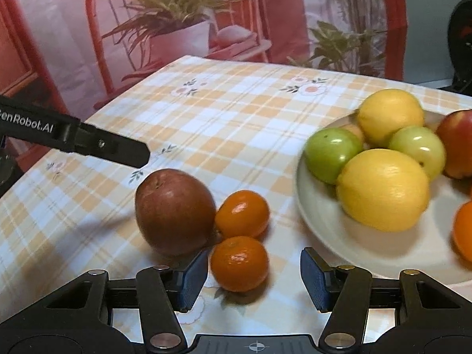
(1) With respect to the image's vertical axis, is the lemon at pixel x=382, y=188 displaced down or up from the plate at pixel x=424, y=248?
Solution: up
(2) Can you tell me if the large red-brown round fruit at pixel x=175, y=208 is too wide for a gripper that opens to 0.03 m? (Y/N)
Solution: Y
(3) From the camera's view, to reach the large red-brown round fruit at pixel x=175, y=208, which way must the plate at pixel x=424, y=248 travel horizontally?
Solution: left
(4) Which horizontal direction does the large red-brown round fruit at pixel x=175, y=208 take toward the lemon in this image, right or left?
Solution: right
